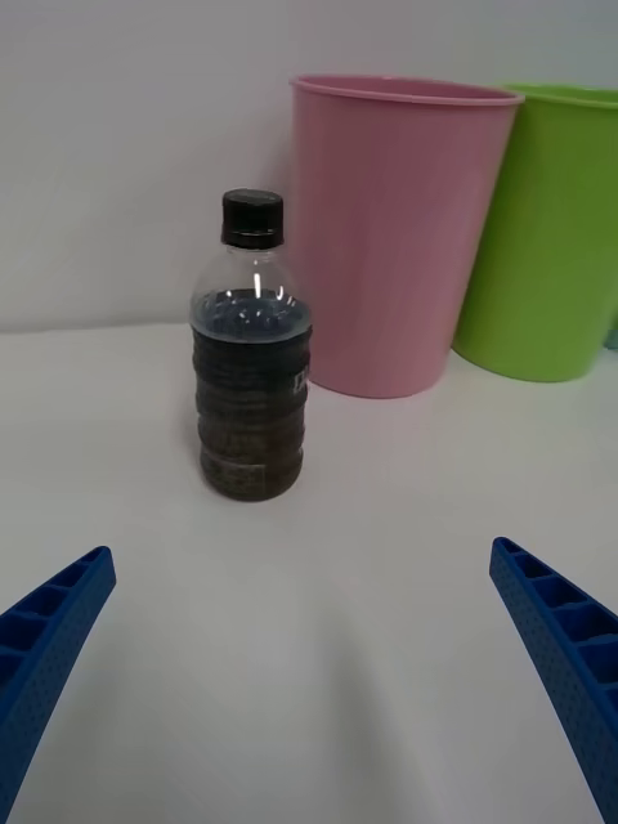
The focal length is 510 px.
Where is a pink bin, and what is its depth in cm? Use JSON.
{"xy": [393, 245], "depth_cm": 35.1}
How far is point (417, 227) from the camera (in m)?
0.34
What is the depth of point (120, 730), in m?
0.20
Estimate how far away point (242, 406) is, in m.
0.28
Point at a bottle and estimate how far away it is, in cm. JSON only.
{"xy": [251, 372], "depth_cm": 26.7}
